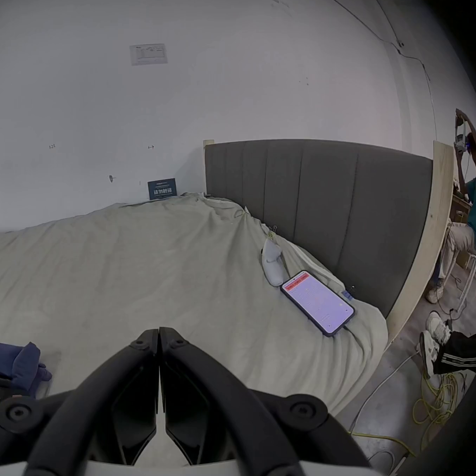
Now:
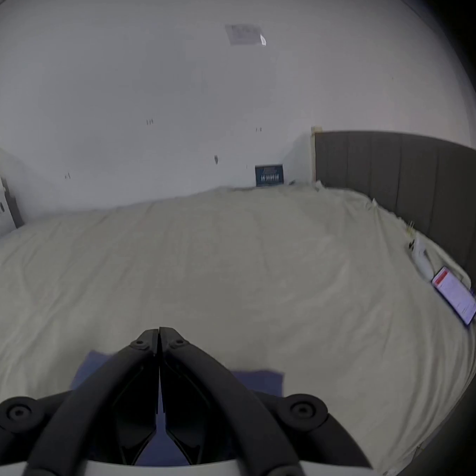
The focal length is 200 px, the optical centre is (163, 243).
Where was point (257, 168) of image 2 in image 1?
[150, 183]
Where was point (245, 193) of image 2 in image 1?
[135, 208]
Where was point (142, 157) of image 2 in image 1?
[46, 180]
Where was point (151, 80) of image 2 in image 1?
[55, 107]
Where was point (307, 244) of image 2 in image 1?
[148, 258]
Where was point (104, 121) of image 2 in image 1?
[14, 148]
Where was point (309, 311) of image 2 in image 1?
[119, 315]
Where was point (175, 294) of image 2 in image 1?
[35, 303]
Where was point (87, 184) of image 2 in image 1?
[2, 207]
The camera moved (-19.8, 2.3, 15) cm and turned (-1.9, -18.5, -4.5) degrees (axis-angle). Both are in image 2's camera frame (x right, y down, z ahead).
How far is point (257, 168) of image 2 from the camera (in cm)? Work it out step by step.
Same point in image 1: (150, 183)
Lens distortion: too large to triangulate
Estimated depth ≈ 101.6 cm
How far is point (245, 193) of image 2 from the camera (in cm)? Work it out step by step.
Same point in image 1: (135, 208)
Lens distortion: too large to triangulate
Estimated depth ≈ 87.7 cm
